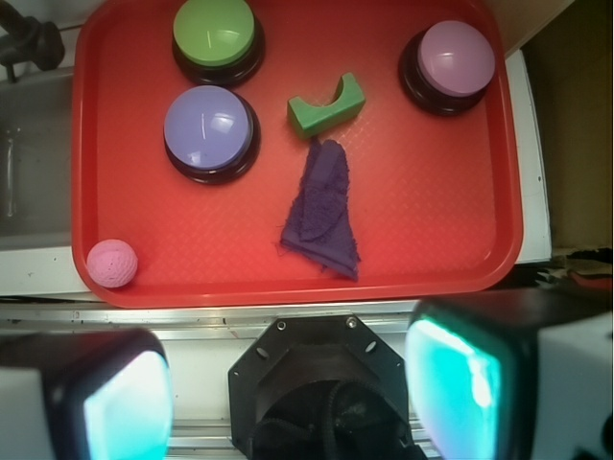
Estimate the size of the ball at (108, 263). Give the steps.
Real size ≈ 4.0 cm
Opposite edges: (86, 260), (136, 267)
Size in pixels = √((136 - 86)² + (267 - 260)²) = 50 px
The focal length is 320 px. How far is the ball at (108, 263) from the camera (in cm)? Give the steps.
Distance = focal length · real size / size in pixels = 320 · 4.0 / 50 = 25.6 cm
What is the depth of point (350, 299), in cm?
29.0
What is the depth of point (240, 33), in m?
0.276
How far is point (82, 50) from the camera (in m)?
0.287
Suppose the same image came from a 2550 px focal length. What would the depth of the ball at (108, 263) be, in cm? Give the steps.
Distance = focal length · real size / size in pixels = 2550 · 4.0 / 50 = 204.0 cm
